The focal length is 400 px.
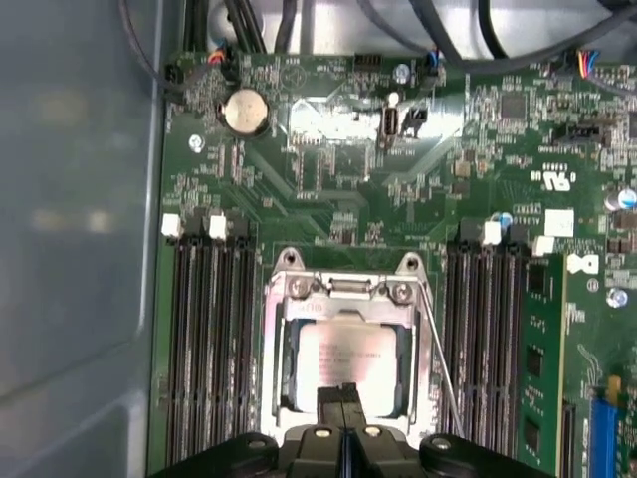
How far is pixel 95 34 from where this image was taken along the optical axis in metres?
0.135

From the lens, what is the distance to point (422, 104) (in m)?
0.182

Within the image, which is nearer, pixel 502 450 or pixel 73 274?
pixel 73 274

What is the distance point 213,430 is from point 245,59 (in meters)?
0.174

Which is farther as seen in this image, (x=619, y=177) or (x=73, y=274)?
(x=619, y=177)

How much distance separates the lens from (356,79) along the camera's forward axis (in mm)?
184

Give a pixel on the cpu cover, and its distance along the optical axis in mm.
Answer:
(338, 305), 174 mm

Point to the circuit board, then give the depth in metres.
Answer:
(328, 184), 0.183 metres

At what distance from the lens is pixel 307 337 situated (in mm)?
173

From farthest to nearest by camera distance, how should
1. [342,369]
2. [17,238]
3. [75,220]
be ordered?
[342,369] > [75,220] > [17,238]

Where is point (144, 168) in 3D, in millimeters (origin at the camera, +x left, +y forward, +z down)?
(77, 176, -33)

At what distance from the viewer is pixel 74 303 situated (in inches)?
5.13

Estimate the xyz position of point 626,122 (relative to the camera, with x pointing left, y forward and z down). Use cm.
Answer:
(-14.2, 17.8, -5.5)

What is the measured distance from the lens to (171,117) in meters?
0.187

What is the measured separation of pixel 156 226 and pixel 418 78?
0.460ft

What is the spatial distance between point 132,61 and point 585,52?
18.7 cm

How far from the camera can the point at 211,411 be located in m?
0.180

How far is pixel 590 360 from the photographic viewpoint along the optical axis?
17.6 centimetres

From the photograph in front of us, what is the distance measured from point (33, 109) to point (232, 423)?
0.145m
